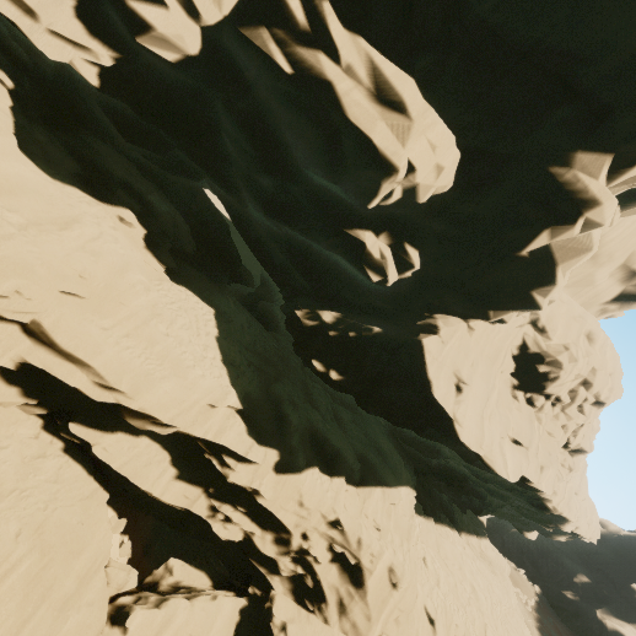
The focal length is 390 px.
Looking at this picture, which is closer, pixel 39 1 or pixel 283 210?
pixel 39 1

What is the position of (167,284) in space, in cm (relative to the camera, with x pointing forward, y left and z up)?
(1586, 587, 130)

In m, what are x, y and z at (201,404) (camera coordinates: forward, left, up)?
(13.07, 3.78, -2.87)

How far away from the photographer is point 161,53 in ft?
35.6

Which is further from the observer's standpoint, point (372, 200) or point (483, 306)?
point (483, 306)

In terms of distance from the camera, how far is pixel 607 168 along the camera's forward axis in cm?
1266

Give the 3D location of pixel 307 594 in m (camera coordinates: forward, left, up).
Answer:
(14.75, 0.37, -10.60)

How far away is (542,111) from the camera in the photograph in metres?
12.0

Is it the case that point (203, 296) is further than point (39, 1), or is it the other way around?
point (203, 296)

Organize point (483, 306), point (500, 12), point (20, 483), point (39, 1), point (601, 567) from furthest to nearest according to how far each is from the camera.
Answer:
point (601, 567) → point (483, 306) → point (500, 12) → point (20, 483) → point (39, 1)

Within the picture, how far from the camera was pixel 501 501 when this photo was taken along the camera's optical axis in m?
26.1

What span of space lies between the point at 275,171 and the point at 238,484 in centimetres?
1085

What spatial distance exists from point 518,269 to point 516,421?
21.8 feet

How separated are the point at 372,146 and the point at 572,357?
1546 centimetres

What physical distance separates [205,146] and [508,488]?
73.5 feet

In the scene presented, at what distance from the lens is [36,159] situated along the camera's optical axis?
12019 mm

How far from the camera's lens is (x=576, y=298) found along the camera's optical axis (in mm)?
26068

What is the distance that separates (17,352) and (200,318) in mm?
6725

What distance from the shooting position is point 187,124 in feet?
45.4

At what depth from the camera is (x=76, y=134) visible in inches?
564

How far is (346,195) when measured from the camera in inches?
553

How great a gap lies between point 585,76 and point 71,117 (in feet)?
55.5

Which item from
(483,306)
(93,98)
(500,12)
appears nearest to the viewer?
(500,12)
